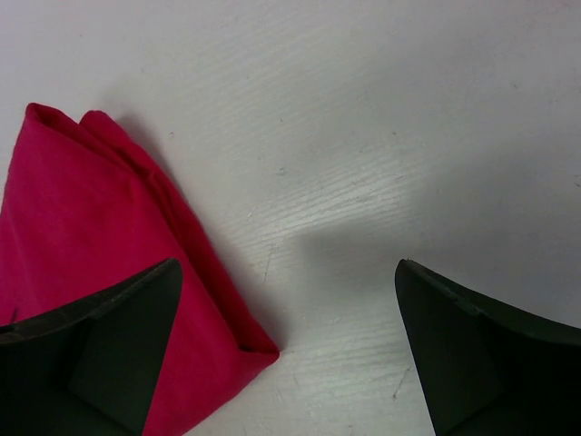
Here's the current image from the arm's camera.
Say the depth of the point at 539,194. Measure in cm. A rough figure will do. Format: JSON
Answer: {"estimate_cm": 17}
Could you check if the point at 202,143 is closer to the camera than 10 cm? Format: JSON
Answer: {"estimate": false}
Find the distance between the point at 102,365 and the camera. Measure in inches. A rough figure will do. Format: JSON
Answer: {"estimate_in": 4}
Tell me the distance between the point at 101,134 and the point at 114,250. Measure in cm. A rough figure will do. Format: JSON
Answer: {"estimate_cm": 8}
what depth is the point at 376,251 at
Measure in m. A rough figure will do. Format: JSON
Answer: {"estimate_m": 0.19}
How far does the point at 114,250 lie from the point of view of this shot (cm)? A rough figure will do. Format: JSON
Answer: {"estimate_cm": 23}
